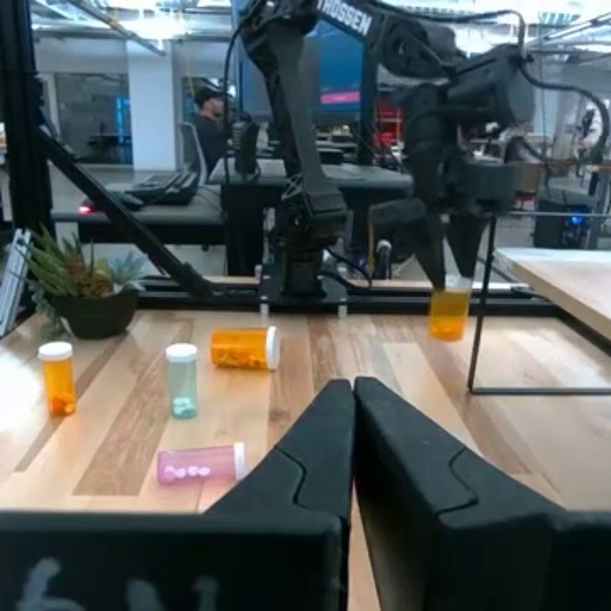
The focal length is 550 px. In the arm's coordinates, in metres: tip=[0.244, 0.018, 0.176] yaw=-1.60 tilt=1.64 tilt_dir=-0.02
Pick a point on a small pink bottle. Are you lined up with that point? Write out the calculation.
Small pink bottle: at (209, 464)
Going straight down, the gripper lands: below the picture
Offset right in the picture ≈ -0.081 m
Offset up in the picture ≈ 0.276 m
Picture right, in the arm's axes = (cos(yaw), sin(yaw)) = (cos(-1.60), sin(-1.60)) = (-0.029, -1.000)
Picture up, in the arm's axes = (-sin(yaw), cos(yaw)) = (1.000, -0.029)
Move = offset right × picture right + offset up × picture up = -0.081 × (-0.029, -1.000) + 0.276 × (1.000, -0.029) = (0.278, 0.073) m
New position = tip + move = (0.244, 0.018) + (0.278, 0.073) = (0.522, 0.091) m
Length of the move = √(0.278² + 0.073²) = 0.287 m
Lined up (within 0.02 m)? 0.287 ≥ 0.02, so no
